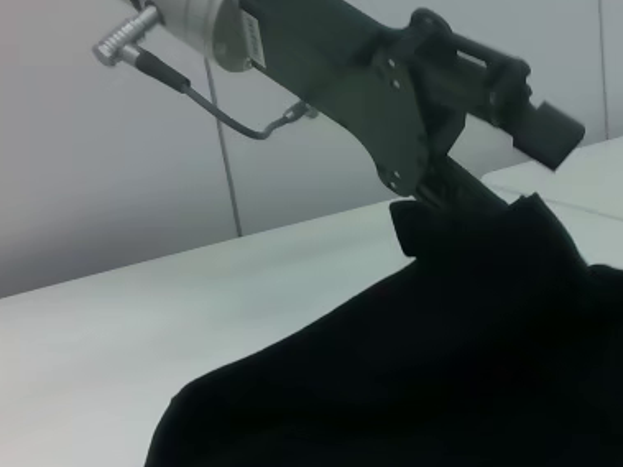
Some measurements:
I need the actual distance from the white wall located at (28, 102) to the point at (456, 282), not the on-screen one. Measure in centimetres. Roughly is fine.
approximately 45 centimeters

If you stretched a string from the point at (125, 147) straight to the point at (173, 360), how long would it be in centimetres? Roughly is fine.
approximately 29 centimeters

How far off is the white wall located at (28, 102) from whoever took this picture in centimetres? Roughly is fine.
approximately 80 centimeters

